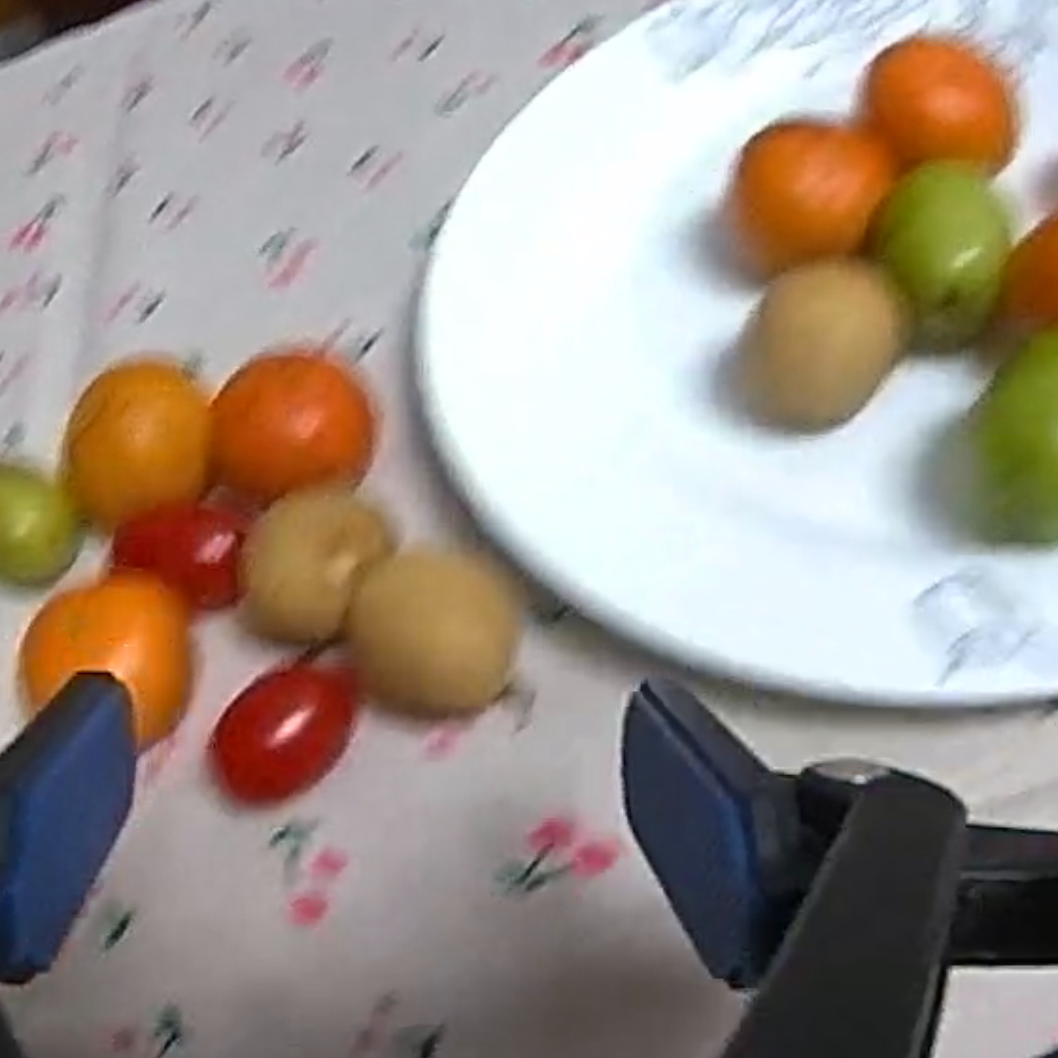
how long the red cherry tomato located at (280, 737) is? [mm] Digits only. 28
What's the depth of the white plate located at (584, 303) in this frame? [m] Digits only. 0.278
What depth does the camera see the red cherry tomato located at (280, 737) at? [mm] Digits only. 226
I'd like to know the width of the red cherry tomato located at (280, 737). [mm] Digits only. 20
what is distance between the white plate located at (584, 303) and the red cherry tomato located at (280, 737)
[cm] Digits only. 10.7
